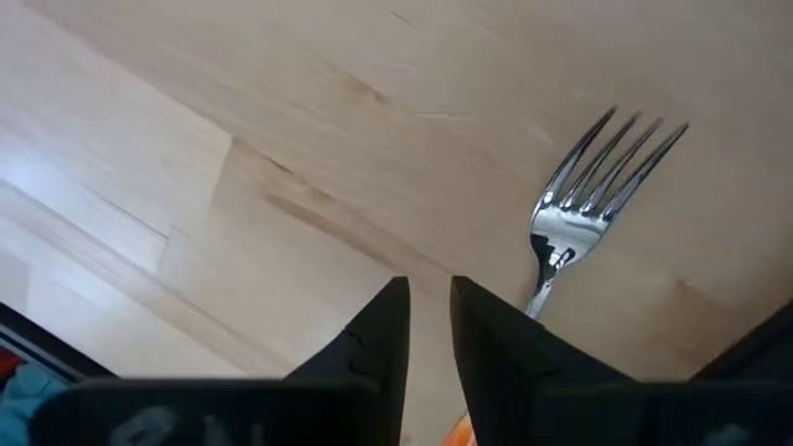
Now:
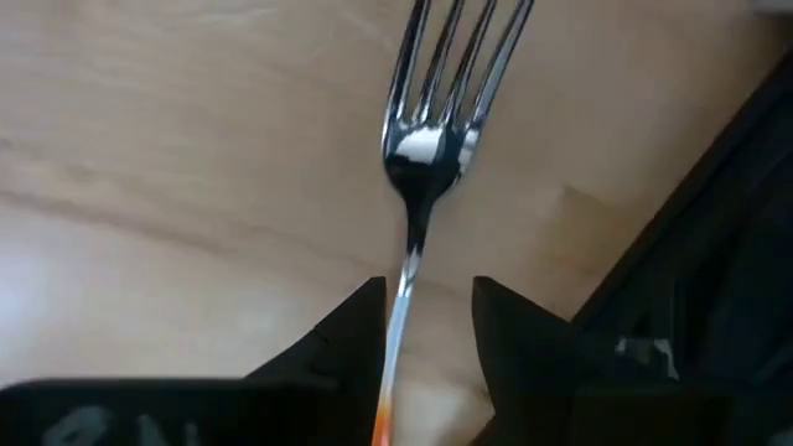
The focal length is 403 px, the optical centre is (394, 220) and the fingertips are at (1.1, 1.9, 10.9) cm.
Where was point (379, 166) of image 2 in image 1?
[525, 231]
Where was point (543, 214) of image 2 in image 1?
[652, 297]
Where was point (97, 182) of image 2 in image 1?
[332, 204]
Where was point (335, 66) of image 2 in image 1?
[512, 157]
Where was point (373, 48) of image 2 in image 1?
[542, 150]
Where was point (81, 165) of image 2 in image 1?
[327, 191]
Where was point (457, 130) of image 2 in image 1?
[593, 218]
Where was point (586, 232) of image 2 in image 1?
[690, 321]
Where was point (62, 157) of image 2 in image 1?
[317, 184]
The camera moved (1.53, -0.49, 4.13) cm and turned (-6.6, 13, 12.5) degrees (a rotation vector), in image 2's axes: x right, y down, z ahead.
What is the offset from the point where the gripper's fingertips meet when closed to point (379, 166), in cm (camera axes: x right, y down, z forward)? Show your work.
Same point in image 1: (525, 231)
Lens distortion: small
Without the rotation = (525, 231) rotated by (6.6, -13, -12.5) degrees = (425, 167)
Shift in x = 425 - 379 = 46 px
Pixels from centre = 425 - 394 = 31 px
Depth = (focal length × move right - pixels from centre × move ahead) / shift = (403 × 1.53 - 31 × 4.13) / 46 = (616.59 - 128.03) / 46 = 488.56 / 46 = 10.6 cm
Right of the camera = (x - centre x) × depth / focal length = (379 - 394) × 10.6 / 403 = -0.4 cm
Down from the camera = (y - centre y) × depth / focal length = (166 - 220) × 10.6 / 403 = -1.4 cm
From the fingertips = (right, down, depth) - fingertips = (-0.4, -1.4, 10.6) - (1.1, 1.9, 10.9) = (-1.5, -3.3, -0.3) cm
Between the fingers? no
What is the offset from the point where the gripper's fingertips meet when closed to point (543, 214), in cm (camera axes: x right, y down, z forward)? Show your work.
Same point in image 1: (652, 297)
Lens distortion: small, but there's too little parallax to triangulate reliably
Estimated depth ≈ 11.6 cm
Right of the camera = (x - centre x) × depth / focal length = (543 - 394) × 11.6 / 403 = 4.3 cm
Down from the camera = (y - centre y) × depth / focal length = (214 - 220) × 11.6 / 403 = -0.2 cm
From the fingertips = (right, down, depth) - fingertips = (4.3, -0.2, 11.6) - (1.1, 1.9, 10.9) = (3.2, -2.1, 0.7) cm
Between the fingers? maybe
